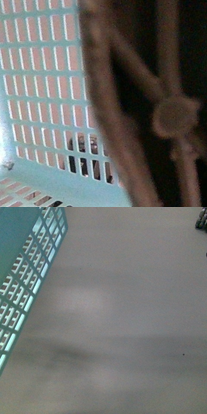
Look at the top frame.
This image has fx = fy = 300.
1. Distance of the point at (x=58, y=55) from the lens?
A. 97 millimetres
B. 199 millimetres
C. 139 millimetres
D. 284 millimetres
D. 284 millimetres
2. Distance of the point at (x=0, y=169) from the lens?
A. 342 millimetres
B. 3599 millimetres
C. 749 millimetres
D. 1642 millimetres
A. 342 millimetres
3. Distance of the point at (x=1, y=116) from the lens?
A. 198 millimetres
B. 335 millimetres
B. 335 millimetres
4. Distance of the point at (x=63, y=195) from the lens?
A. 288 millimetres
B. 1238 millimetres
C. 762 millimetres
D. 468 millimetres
A. 288 millimetres
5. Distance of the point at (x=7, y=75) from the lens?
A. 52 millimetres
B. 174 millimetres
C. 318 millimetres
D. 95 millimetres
C. 318 millimetres
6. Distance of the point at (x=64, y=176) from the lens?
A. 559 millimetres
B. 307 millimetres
B. 307 millimetres
